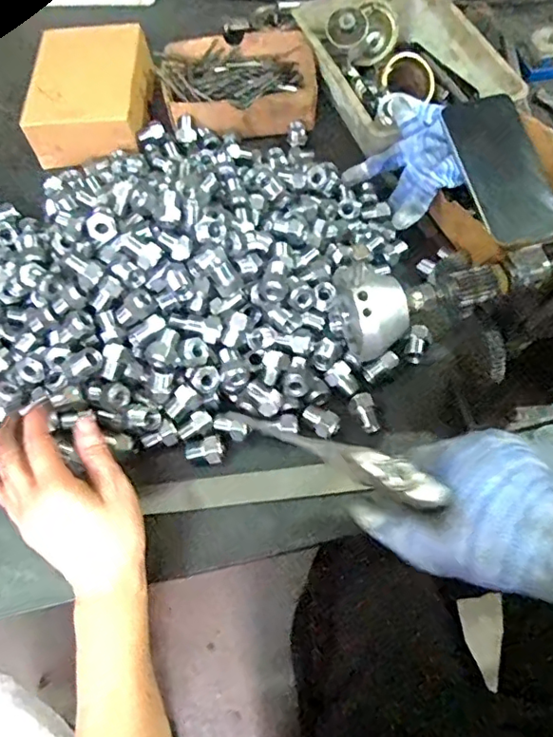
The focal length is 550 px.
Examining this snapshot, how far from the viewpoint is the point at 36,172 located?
0.622 meters

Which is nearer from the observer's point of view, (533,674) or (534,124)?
(533,674)

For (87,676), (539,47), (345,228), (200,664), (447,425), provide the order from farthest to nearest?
(200,664) → (539,47) → (345,228) → (447,425) → (87,676)

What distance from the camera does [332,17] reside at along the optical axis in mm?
634

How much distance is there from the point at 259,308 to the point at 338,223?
0.139 m

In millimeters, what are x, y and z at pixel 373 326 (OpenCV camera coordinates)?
(52, -23, 297)

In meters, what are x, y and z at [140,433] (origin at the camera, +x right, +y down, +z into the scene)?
(-0.107, 0.051, 0.433)

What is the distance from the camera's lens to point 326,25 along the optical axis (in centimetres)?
64.0

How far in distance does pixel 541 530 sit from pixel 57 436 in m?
0.359

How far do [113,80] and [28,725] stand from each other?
61.8 centimetres

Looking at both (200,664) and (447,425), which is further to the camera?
(200,664)

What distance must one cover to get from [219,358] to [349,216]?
0.214m

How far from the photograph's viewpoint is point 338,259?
504mm

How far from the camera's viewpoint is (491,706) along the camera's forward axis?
47.7 cm

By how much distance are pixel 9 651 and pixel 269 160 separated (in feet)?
1.669

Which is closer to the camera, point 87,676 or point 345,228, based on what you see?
point 87,676

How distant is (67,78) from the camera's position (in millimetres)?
617

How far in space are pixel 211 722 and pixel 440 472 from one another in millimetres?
774

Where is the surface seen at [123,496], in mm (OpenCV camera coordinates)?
(-103, 86, 373)

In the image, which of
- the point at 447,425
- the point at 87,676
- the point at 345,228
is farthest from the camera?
the point at 345,228

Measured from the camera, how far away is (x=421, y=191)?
1.713ft

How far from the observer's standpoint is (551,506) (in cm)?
29.4

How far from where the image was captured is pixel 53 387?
466mm
